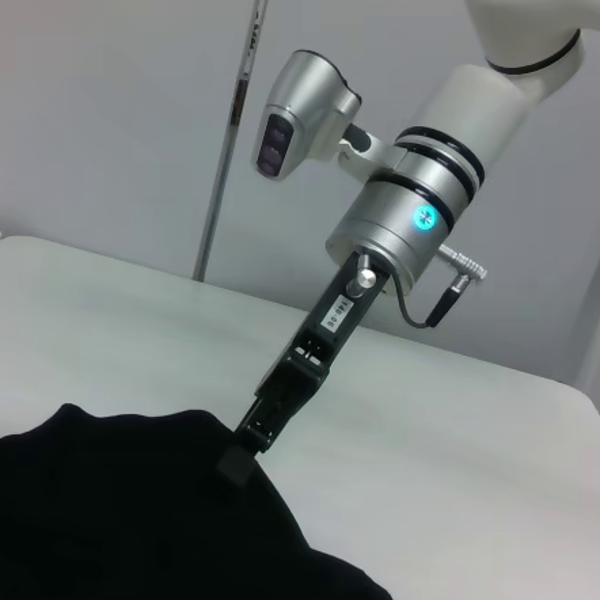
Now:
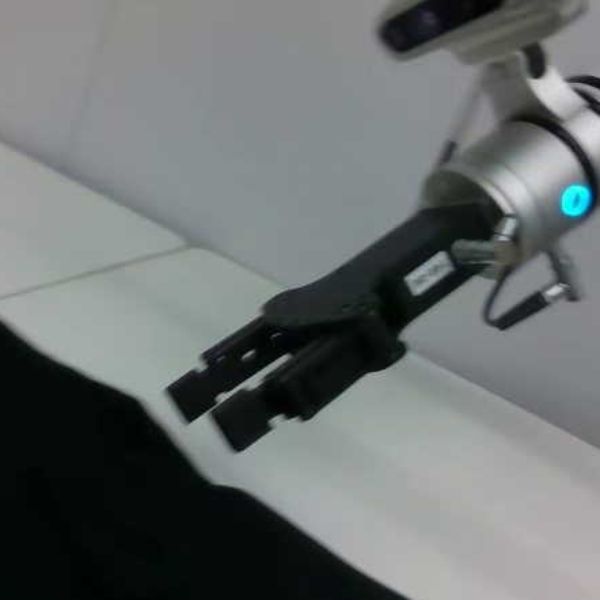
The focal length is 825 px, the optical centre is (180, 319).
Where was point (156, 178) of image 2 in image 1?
out of view
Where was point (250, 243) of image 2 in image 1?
[68, 219]
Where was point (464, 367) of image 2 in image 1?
[300, 297]
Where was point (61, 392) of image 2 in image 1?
out of view
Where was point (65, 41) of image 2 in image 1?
out of view
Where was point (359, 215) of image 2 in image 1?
[167, 169]
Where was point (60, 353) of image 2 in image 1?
out of view
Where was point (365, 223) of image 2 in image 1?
[176, 176]
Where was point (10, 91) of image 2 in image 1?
out of view
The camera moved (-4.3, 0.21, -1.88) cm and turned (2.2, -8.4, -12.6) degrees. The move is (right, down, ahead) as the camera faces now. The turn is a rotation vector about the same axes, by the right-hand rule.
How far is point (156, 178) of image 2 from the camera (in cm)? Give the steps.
Same point in image 1: out of view, so can't triangulate
Depth by eye ~ 89.8 cm
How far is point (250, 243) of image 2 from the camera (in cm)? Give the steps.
Same point in image 1: (68, 219)
Lens distortion: small
Corrected for the turn = (68, 219) rotated by (-2.2, 8.4, 12.6) degrees = (210, 243)
Shift in x = 210 - 250 = -40 px
Pixels from centre = 210 - 180 = 30 px
Depth = (focal length * move right - pixels from centre * move ahead) / shift = (825 * (-4.3) - 30 * (-1.88)) / (-40) = (-3547.5 - (-56.4)) / (-40) = -3491.1 / (-40) = 87.3 cm
